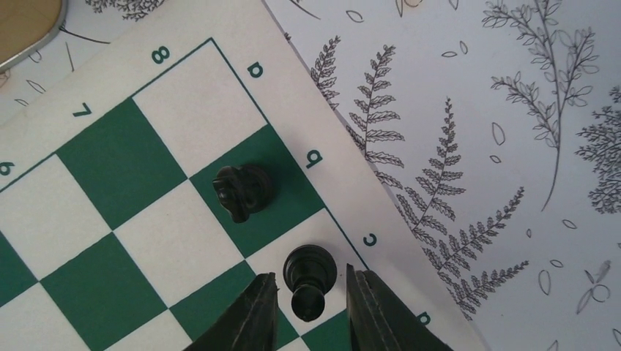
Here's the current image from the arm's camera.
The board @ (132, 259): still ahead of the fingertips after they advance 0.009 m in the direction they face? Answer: yes
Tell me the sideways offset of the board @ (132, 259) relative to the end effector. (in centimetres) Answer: 7.2 to the left
